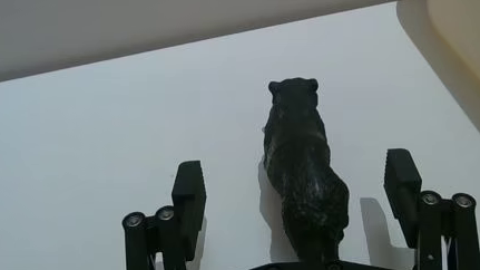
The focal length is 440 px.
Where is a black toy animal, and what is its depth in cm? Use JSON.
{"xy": [301, 166], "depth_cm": 15.9}
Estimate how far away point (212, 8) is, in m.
0.276
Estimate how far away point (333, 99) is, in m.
0.244
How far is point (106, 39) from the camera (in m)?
0.270
